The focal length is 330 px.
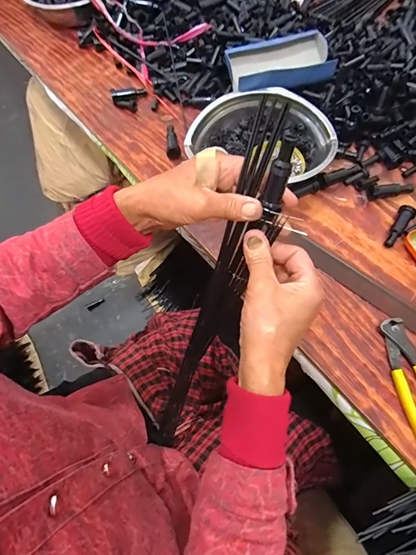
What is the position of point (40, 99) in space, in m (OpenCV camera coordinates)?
(-0.482, -0.510, 0.958)

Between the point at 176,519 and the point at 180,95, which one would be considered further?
the point at 180,95

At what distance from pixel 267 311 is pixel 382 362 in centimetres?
22.8

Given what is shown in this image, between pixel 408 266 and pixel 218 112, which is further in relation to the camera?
pixel 218 112

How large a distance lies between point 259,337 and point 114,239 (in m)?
0.171

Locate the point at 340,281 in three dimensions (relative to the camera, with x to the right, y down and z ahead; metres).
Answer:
(0.184, 0.006, 0.464)

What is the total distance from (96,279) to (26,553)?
9.42 inches

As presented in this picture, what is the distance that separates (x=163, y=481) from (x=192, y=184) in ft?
1.128

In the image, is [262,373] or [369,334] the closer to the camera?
[262,373]

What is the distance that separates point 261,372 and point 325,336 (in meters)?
0.191

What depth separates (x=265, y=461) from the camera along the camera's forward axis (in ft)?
0.903

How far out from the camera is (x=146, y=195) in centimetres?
30.5

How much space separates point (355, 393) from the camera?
0.403 m

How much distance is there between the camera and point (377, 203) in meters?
0.517

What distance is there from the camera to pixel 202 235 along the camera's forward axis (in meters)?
0.514

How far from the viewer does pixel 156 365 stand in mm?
582

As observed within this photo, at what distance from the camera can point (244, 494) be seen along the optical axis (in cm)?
26.3

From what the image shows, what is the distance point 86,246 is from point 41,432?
168mm

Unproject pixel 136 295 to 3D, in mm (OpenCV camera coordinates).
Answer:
(-281, 70, 1312)

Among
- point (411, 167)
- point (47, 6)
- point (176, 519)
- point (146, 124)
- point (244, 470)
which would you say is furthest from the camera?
point (47, 6)

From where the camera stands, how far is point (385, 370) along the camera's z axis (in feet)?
1.348

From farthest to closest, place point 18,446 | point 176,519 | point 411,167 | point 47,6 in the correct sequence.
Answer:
point 47,6, point 411,167, point 176,519, point 18,446

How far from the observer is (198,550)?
27.3 centimetres
